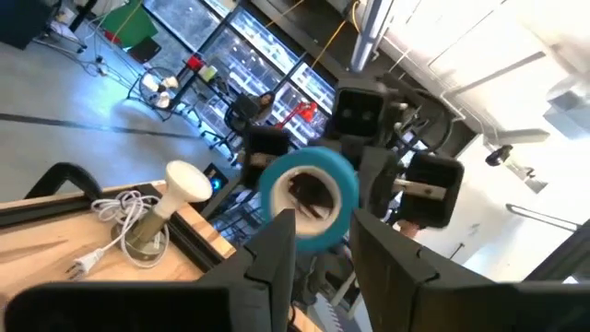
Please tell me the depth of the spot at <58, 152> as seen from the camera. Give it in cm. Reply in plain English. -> Seen from the camera, the spot at <58, 152> lies at a depth of 203.7 centimetres.
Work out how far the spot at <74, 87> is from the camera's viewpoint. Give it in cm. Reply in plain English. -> Seen from the camera, the spot at <74, 87> lies at a depth of 298.8 centimetres.
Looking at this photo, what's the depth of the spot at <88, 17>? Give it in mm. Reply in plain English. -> Seen from the camera, the spot at <88, 17> lies at a depth of 3898 millimetres.
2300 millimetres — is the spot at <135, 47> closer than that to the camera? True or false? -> False.
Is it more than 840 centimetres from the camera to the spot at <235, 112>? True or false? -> False.
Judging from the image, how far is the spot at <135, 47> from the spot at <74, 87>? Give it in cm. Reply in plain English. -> In the real scene, the spot at <135, 47> and the spot at <74, 87> are separated by 173.0 centimetres, point to point.
